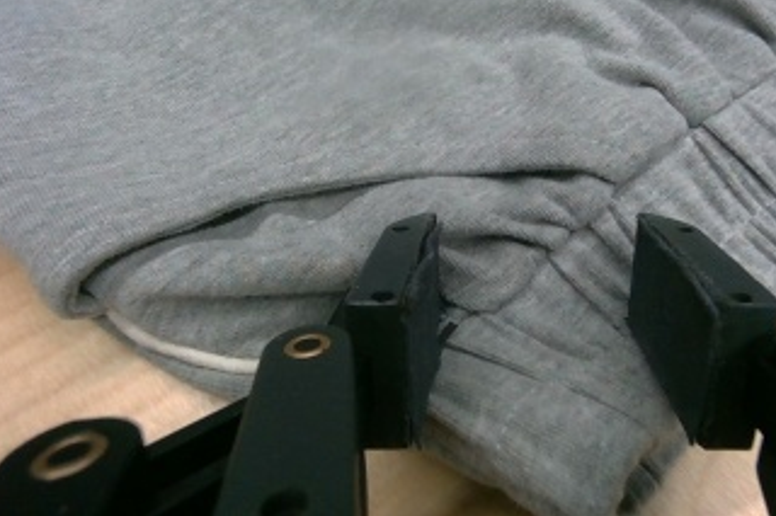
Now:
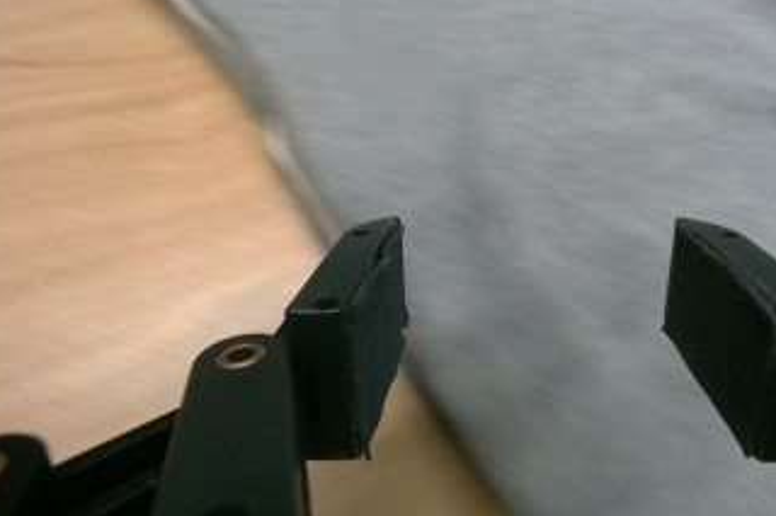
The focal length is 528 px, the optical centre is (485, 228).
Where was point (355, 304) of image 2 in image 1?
on the gripper
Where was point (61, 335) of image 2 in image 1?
out of view
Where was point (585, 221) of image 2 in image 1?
[280, 177]
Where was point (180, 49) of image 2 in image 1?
out of view
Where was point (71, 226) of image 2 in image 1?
out of view
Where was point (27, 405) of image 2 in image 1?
out of view
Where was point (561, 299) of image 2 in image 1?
[237, 272]
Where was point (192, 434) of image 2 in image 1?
on the gripper
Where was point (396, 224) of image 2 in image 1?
on the gripper
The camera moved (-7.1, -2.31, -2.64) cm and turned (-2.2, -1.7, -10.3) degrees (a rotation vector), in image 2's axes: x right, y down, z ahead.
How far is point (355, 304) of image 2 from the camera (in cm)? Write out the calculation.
In image 1: it moves with the camera, so can't triangulate
Estimated depth: about 7.2 cm
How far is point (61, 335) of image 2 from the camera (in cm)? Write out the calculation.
In image 1: out of view, so can't triangulate
Estimated depth: about 12.2 cm
